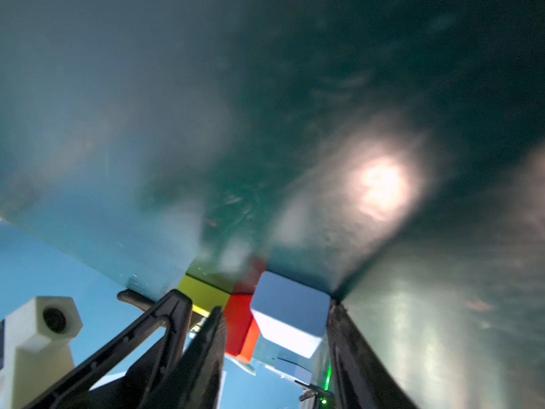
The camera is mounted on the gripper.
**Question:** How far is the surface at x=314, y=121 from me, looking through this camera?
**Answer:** Somewhere near 40 mm.

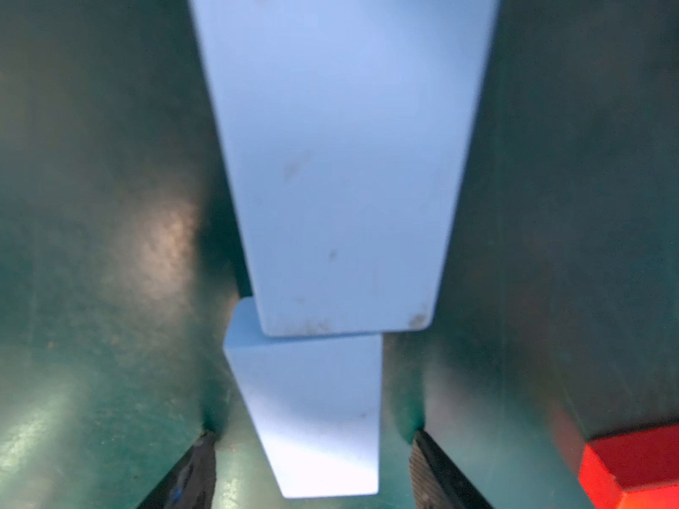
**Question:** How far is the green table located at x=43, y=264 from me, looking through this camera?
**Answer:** Somewhere near 54 mm.

